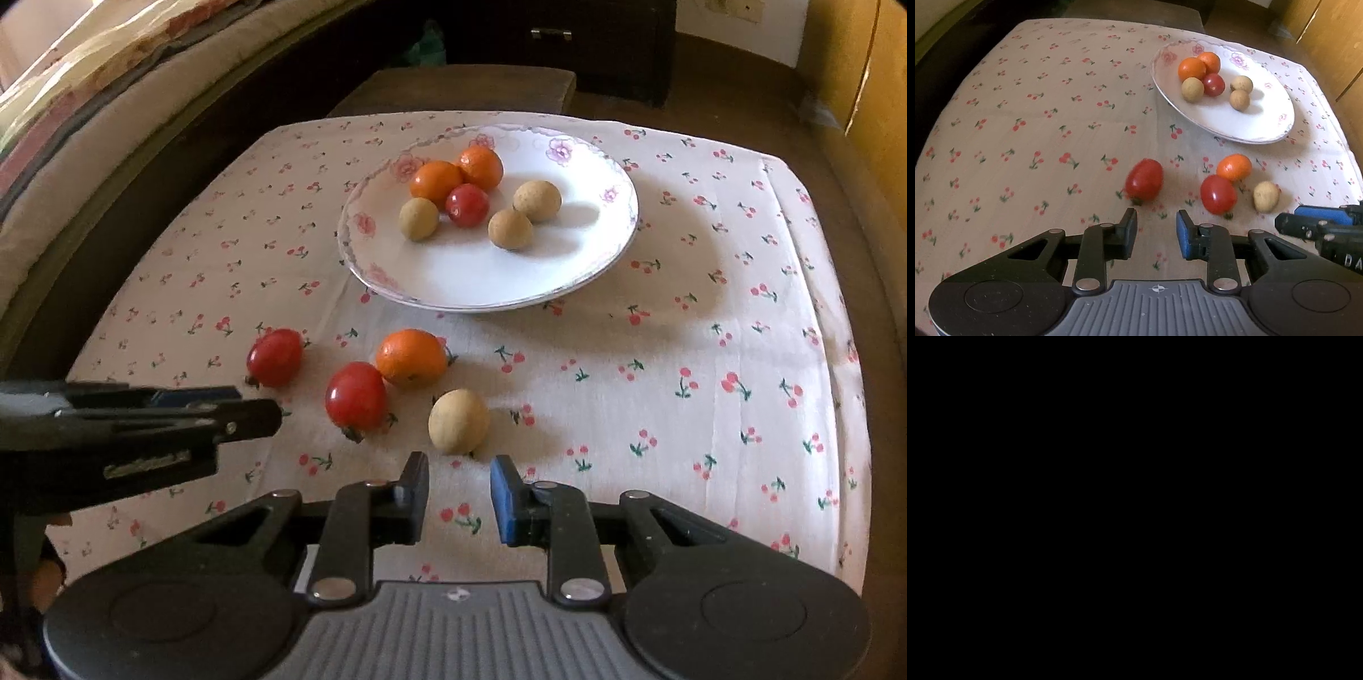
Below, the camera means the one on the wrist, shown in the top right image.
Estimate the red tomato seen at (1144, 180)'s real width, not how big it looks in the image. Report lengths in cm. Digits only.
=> 3.8
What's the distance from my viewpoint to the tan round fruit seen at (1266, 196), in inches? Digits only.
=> 7.8
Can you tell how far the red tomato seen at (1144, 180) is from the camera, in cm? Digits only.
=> 18.2
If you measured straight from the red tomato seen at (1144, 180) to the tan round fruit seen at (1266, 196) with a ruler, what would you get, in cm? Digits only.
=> 11.4
